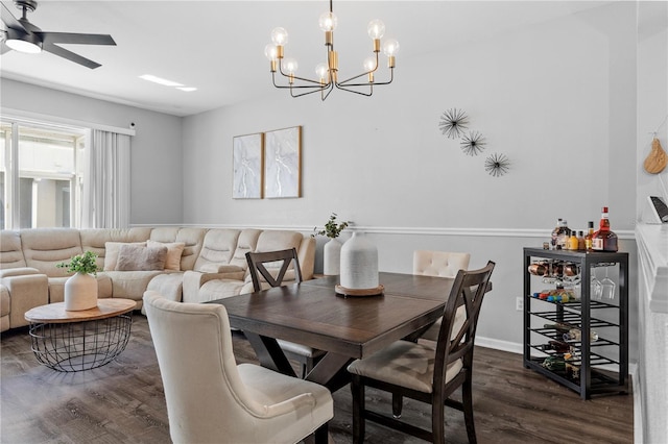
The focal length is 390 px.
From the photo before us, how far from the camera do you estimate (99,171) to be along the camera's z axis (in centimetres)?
501

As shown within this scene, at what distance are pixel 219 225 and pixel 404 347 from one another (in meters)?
4.13

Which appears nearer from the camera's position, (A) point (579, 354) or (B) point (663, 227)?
(B) point (663, 227)

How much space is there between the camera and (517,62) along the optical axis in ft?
10.4

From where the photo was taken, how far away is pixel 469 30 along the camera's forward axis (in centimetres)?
319

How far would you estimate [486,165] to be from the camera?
331 centimetres

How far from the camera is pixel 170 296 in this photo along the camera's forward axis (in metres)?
3.99

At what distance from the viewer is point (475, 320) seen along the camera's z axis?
5.97ft

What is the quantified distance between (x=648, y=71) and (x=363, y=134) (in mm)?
2309

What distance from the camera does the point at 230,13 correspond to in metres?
2.91

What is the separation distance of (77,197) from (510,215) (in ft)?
17.0

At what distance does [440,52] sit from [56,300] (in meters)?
4.43

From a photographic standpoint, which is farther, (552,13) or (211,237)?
(211,237)

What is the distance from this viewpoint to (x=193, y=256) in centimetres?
488

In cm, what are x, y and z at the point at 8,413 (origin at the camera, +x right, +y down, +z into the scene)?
(-185, 109, 219)

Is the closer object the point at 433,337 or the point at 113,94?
the point at 433,337

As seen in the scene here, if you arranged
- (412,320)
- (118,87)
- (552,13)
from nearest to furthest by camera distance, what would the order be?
1. (412,320)
2. (552,13)
3. (118,87)

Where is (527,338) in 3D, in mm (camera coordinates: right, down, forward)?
(1419, 853, 2826)

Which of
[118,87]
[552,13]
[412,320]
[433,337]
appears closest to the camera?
[412,320]

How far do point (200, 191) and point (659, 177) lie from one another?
5205 millimetres

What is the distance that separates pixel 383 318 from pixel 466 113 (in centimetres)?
254

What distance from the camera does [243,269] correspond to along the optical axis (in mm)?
4148

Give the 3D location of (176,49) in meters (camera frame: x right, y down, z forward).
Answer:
(-1.44, -1.58, 3.54)
